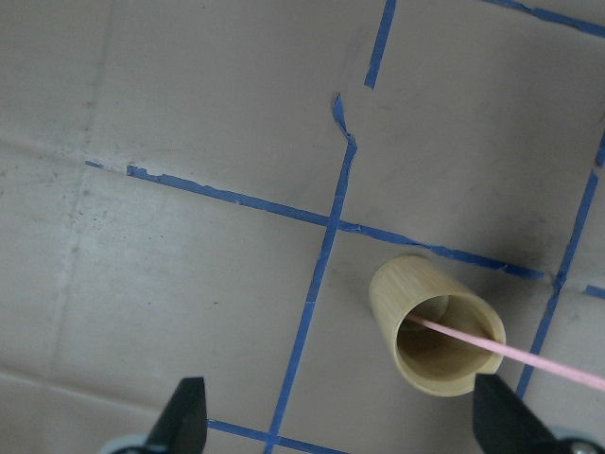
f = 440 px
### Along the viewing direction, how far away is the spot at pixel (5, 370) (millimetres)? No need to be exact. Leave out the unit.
450

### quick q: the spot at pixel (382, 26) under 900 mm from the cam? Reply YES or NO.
YES.

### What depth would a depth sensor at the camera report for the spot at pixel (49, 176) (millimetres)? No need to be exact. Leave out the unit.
424

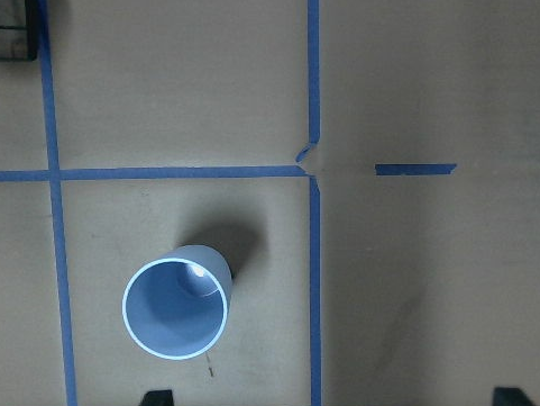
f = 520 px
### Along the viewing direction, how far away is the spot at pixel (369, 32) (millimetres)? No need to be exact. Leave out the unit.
455

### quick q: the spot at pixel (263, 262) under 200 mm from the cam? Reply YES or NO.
NO.

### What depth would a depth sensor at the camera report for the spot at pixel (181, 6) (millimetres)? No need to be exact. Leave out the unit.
462

